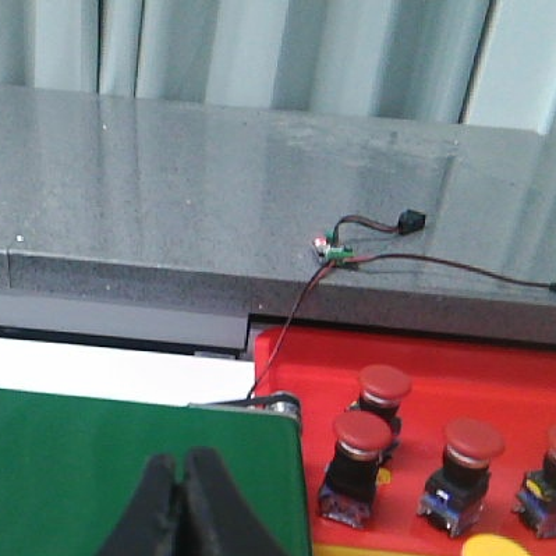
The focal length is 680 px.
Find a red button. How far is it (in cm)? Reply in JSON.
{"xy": [382, 382], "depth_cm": 49.0}
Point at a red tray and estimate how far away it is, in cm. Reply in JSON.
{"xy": [521, 390], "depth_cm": 61.4}
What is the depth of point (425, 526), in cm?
47.4
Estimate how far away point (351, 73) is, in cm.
109.9
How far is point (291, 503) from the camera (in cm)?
39.6
